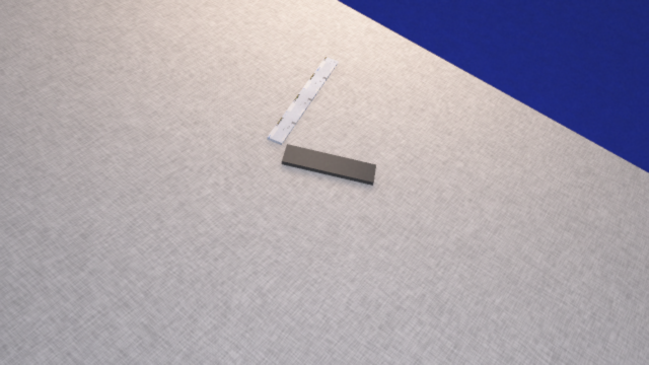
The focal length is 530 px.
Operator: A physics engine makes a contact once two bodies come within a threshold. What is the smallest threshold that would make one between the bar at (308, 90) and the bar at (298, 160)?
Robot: 7 mm
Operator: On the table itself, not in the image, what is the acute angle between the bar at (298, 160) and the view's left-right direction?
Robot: 10 degrees
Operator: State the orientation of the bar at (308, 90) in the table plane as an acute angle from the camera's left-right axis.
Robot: 68 degrees
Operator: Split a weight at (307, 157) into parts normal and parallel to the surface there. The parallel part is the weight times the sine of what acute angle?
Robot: 0 degrees
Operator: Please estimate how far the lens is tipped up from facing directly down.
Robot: 41 degrees
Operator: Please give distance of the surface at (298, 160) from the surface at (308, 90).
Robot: 144 mm
